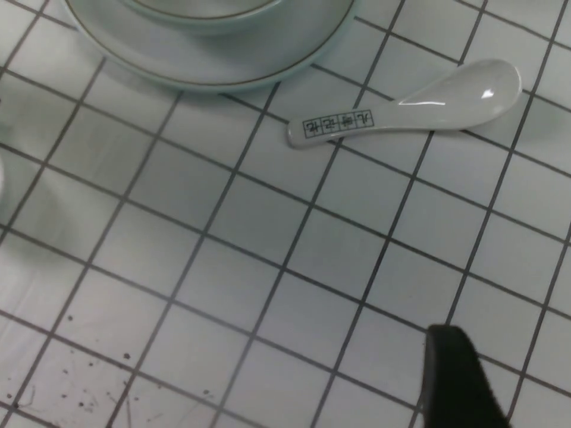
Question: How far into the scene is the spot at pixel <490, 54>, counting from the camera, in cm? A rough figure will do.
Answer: Depth: 33 cm.

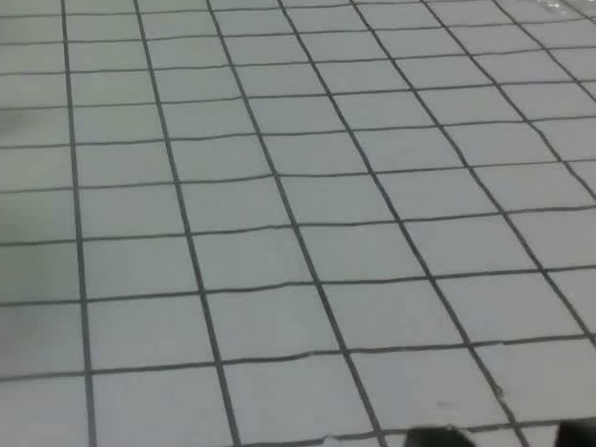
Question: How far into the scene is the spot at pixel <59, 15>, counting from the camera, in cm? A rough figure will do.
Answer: Depth: 56 cm.

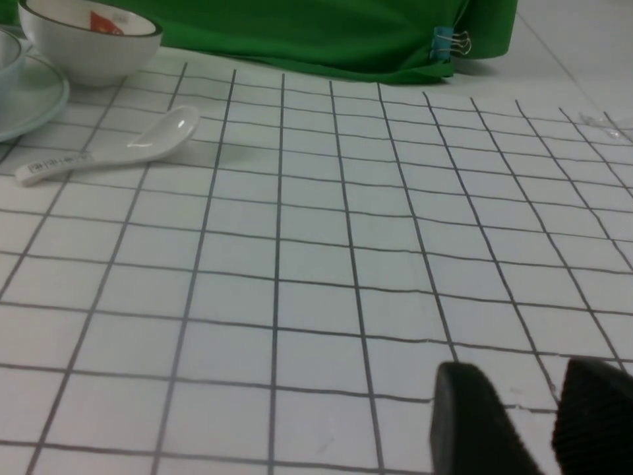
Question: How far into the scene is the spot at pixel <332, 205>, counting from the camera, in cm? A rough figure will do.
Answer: Depth: 43 cm.

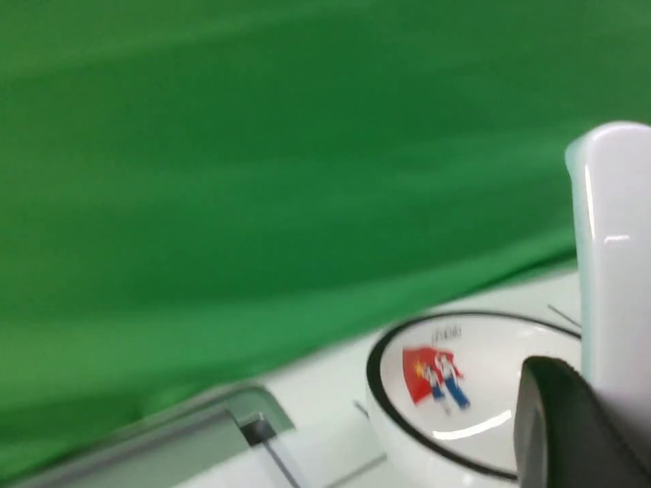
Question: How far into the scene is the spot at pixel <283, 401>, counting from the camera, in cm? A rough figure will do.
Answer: Depth: 29 cm.

